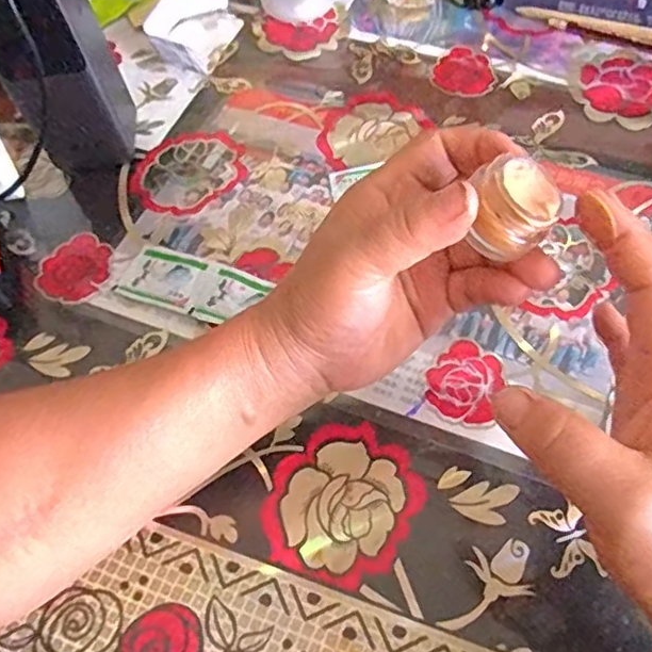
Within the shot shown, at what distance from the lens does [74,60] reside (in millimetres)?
385

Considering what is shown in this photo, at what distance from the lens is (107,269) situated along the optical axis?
16.14 inches

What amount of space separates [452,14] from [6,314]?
0.388 metres

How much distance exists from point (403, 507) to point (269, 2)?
0.406 m

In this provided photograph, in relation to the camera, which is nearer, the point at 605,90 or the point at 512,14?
the point at 605,90

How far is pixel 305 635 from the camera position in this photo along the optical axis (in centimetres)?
28.6

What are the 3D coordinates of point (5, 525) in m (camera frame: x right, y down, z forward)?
(-0.122, 0.077, 0.259)

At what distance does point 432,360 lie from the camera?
35.0 centimetres

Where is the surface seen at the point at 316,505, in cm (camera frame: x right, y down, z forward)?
(-0.4, 8.7, 31.6)

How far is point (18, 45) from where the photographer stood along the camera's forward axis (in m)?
0.375

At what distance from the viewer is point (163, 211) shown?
1.416 feet

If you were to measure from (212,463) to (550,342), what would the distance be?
0.189 m

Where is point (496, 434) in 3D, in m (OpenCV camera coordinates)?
(0.087, 0.055, 0.324)

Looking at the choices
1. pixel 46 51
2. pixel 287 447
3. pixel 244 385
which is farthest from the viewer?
pixel 46 51

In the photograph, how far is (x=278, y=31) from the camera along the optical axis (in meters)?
0.516

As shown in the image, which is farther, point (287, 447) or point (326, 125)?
point (326, 125)

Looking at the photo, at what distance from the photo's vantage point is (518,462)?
1.026ft

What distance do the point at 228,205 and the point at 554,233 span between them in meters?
0.206

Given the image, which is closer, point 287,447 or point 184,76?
point 287,447

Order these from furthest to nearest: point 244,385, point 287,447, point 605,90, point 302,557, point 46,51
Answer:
point 605,90 → point 46,51 → point 287,447 → point 302,557 → point 244,385

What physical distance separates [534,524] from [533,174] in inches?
6.51

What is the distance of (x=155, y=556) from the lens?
0.312 meters

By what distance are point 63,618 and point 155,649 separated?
46 mm
